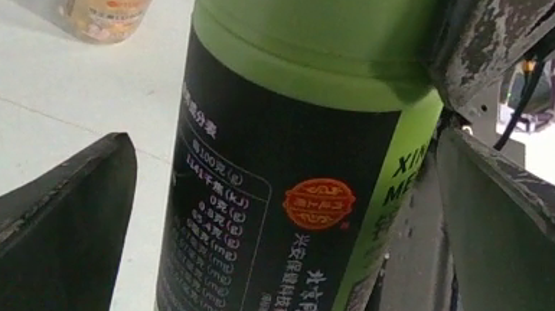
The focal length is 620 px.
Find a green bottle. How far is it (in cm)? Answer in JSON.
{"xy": [310, 100], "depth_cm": 9.6}
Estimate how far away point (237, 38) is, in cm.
9.7
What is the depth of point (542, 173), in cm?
52.9
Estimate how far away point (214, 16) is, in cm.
10.0
